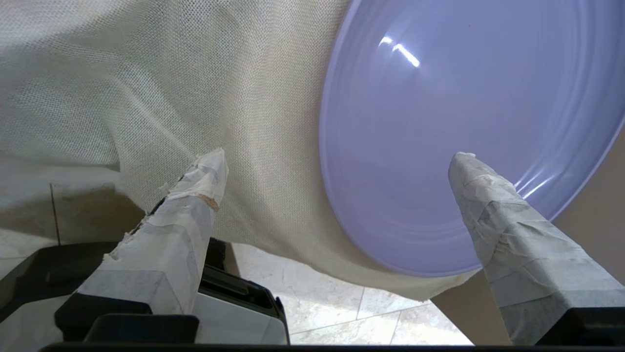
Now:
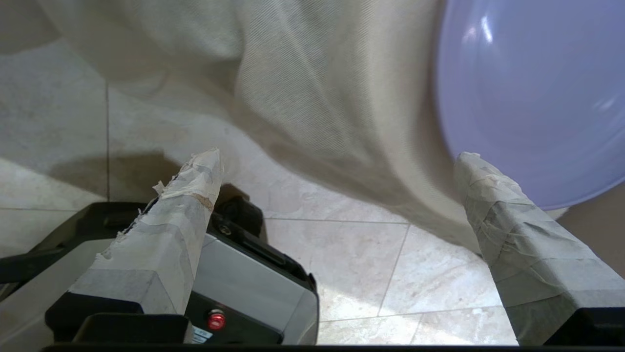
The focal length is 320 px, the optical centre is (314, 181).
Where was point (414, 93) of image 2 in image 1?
[313, 184]
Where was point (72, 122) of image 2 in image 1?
[7, 167]
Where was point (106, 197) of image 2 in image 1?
[57, 240]
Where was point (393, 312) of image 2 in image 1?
[371, 313]
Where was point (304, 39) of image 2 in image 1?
[182, 147]
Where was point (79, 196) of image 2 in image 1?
[26, 242]
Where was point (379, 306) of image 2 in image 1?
[356, 309]
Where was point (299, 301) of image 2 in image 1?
[266, 328]
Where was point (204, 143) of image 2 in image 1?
hidden
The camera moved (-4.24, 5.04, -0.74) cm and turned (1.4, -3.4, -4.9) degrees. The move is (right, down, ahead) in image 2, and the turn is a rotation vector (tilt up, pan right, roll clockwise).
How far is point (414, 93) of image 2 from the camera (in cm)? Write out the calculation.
In image 1: (313, 184)
Lens distortion: small
Without the rotation = (313, 184) rotated by (-1.4, 3.4, 4.9) degrees = (331, 193)
Disparity in y = 193 - 93 = 100 px
Pixels from centre = 193 - 181 = 12 px
Depth = (focal length * move down - pixels from centre * move ahead) / disparity = (320 * 5.04 - 12 * (-0.74)) / 100 = (1612.8 - (-8.88)) / 100 = 1621.68 / 100 = 16.2 cm
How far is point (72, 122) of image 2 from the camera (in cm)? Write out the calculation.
In image 1: (7, 167)
Lens distortion: small
Without the rotation = (7, 167) rotated by (-1.4, 3.4, 4.9) degrees = (44, 151)
Disparity in y = 151 - 122 = 29 px
Pixels from centre = 151 - 181 = -30 px
Depth = (focal length * move down - pixels from centre * move ahead) / disparity = (320 * 5.04 - (-30) * (-0.74)) / 29 = (1612.8 - 22.2) / 29 = 1590.6 / 29 = 54.8 cm
